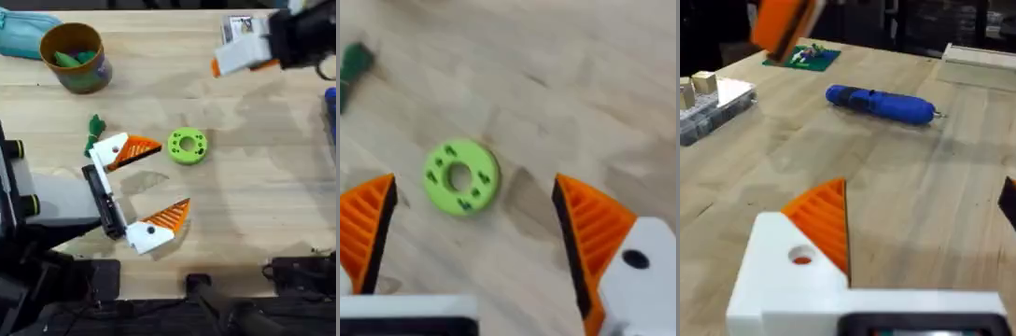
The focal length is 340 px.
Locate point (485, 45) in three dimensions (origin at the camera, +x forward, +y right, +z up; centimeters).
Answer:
(38.8, -2.7, 14.1)

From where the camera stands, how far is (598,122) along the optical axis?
36.1 centimetres

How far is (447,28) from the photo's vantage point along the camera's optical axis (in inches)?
15.76

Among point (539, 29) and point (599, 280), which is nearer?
point (599, 280)

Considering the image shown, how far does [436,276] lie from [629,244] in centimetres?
34.1

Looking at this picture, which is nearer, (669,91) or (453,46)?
(669,91)

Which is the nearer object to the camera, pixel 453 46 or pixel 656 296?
pixel 656 296

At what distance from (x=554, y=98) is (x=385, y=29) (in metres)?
0.238

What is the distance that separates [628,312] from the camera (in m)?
0.099

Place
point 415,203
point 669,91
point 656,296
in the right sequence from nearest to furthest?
1. point 656,296
2. point 669,91
3. point 415,203

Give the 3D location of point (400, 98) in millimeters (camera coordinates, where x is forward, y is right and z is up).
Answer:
(422, -138, 89)

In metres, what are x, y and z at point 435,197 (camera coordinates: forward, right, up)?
(0.393, -0.085, -0.034)

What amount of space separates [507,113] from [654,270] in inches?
11.45

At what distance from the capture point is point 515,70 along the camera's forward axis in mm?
381

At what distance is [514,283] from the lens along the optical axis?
39.3 centimetres

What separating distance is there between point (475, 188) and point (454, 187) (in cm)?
3.6

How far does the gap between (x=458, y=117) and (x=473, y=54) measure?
7.4cm

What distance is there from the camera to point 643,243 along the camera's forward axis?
0.125 metres

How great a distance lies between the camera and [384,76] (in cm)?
42.7

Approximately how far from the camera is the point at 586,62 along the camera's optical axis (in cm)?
36.0

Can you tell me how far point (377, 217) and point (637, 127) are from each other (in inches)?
11.34

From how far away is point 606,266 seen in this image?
11.6 centimetres

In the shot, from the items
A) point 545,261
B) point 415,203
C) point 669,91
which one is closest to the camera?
point 669,91
